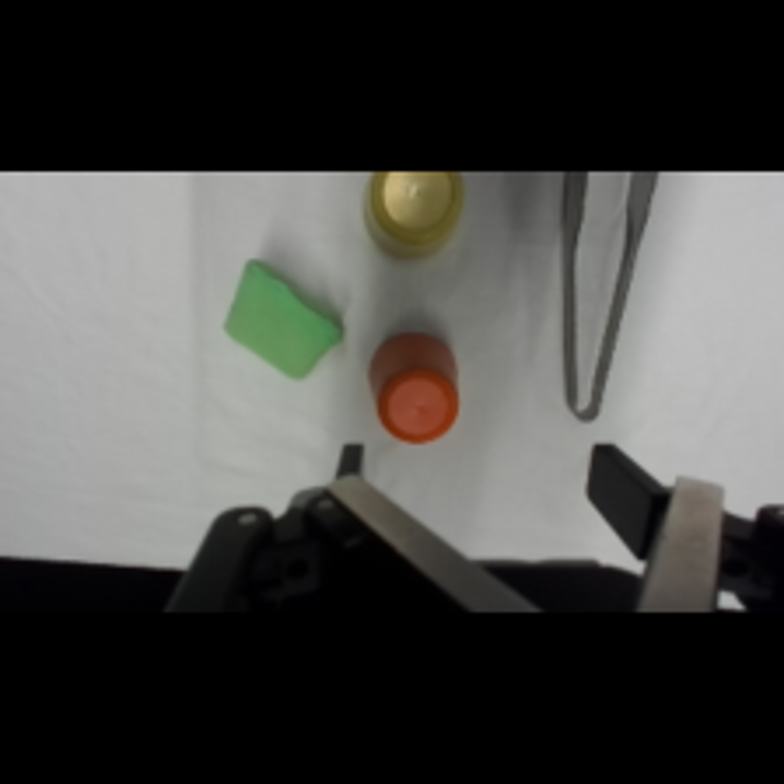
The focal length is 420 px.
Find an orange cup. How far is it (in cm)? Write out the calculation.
Pixel: (411, 376)
Opposite edges: (372, 388), (456, 388)
Span in the image = 456 - 372 = 84 px
True span ≈ 6.2 cm
Depth = focal length * true span / span in the image = 420 * 6.2 / 84 = 31.0 cm
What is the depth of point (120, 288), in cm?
35.8
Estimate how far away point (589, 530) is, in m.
0.432
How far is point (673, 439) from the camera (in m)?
0.403
